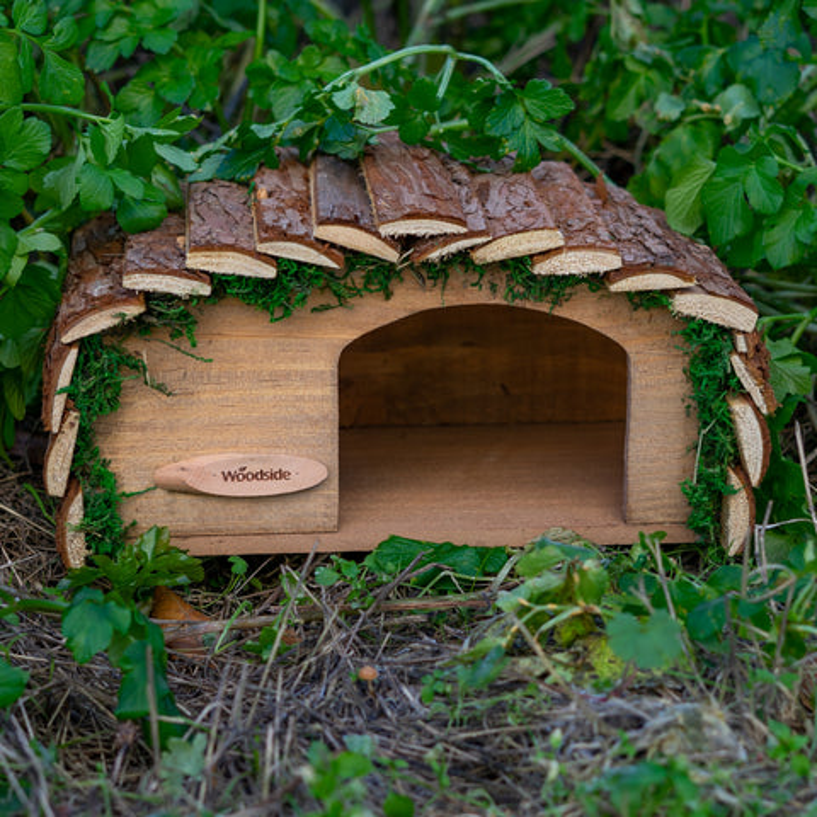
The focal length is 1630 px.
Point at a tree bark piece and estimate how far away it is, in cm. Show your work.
Position in the image: (96, 283)
Edge pixels: (87, 336), (106, 213)
Apparent span = √((106 - 87)² + (336 - 213)²) = 124 px
Actual span ≈ 7.6 cm
Depth = focal length · actual span / apparent span = 1630 · 7.6 / 124 = 99.9 cm
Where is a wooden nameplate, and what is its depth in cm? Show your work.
Position in the image: (242, 475)
Edge pixels: (154, 475), (327, 474)
Apparent span = √((327 - 154)² + (475 - 474)²) = 173 px
Actual span ≈ 11.2 cm
Depth = focal length · actual span / apparent span = 1630 · 11.2 / 173 = 105.5 cm
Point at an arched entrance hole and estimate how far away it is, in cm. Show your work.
Position in the image: (480, 428)
Edge pixels: (341, 434), (623, 417)
Apparent span = √((623 - 341)² + (434 - 417)²) = 283 px
Actual span ≈ 23.0 cm
Depth = focal length · actual span / apparent span = 1630 · 23.0 / 283 = 132.5 cm
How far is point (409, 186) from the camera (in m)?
1.012
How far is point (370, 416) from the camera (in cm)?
133.8
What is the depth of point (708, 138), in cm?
121.1
